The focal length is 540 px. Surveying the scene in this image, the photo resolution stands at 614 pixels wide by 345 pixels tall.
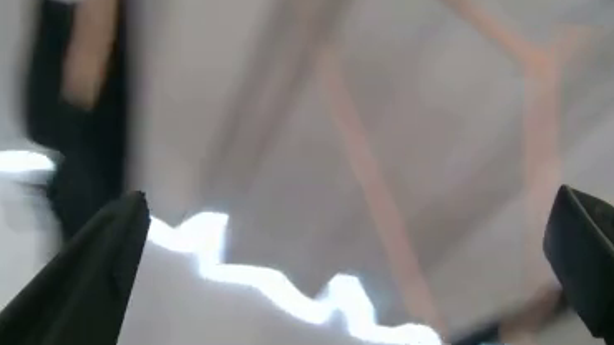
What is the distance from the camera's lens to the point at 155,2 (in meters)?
0.823

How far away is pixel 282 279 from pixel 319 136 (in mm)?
468

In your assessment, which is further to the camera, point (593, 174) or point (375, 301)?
point (375, 301)

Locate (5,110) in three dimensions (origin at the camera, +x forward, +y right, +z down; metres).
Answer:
(1.069, -0.594, -0.122)

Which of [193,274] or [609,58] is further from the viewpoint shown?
[193,274]

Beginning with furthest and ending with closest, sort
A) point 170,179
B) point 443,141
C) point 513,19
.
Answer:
point 170,179, point 443,141, point 513,19

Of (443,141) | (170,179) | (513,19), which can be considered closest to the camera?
(513,19)

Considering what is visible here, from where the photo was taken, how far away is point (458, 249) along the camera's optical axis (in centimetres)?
108.7

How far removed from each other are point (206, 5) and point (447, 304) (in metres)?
0.858

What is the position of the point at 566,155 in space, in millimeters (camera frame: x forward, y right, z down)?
(858, 416, -27)

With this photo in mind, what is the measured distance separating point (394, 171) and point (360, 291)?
0.419 meters

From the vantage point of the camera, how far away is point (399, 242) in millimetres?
1094

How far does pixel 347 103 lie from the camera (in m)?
0.864

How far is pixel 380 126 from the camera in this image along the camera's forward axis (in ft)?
2.884

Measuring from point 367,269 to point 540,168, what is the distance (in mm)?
452

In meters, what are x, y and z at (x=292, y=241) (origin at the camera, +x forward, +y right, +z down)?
(1.156, -0.030, 0.150)

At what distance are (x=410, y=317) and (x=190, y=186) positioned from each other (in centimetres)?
61.8

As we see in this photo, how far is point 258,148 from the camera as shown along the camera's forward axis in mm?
992

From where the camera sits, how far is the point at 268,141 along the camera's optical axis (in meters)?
0.970

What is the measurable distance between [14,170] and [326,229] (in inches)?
26.95

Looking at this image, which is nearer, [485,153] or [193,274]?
[485,153]

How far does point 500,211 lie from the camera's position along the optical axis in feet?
3.224

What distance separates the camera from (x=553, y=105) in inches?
30.95
